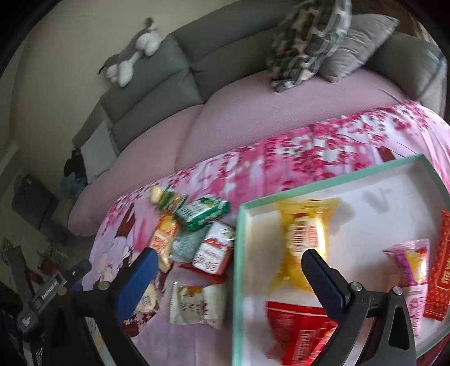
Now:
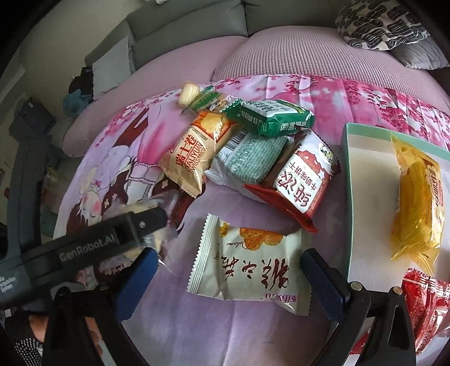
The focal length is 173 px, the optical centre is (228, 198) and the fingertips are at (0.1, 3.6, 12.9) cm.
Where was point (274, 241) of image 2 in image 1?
[199, 291]
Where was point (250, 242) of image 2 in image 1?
[190, 293]
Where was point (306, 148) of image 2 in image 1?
[210, 236]
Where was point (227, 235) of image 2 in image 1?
[181, 291]
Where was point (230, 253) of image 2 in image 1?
[184, 300]
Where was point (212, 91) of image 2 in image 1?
[170, 191]
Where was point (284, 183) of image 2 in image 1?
[198, 261]
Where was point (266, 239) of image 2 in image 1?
[196, 290]
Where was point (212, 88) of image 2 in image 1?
[170, 187]
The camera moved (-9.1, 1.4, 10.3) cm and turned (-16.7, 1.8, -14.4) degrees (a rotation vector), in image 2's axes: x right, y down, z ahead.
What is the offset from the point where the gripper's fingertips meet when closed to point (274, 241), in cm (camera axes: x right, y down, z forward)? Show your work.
Same point in image 1: (199, 291)
Lens distortion: too large to triangulate
Estimated depth ~ 11.2 cm
Right of the camera ~ 3.1 cm
Down from the camera ~ 2.9 cm
From the fingertips = (right, down, depth) - fingertips = (3.1, 2.9, 11.2) - (0.1, 3.6, 12.9) = (3.0, -0.7, -1.7) cm
Between the fingers? maybe
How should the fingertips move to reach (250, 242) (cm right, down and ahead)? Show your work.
Same point in image 1: (190, 293)
Lens distortion: too large to triangulate
Estimated depth ~ 11.9 cm
Right of the camera = (x - centre x) * depth / focal length = (250 - 228) * 11.9 / 173 = 1.5 cm
Down from the camera = (y - centre y) * depth / focal length = (242 - 198) * 11.9 / 173 = 3.0 cm
From the fingertips = (right, down, depth) - fingertips = (1.5, 3.0, 11.9) - (0.1, 3.6, 12.9) = (1.4, -0.6, -1.0) cm
Between the fingers? yes
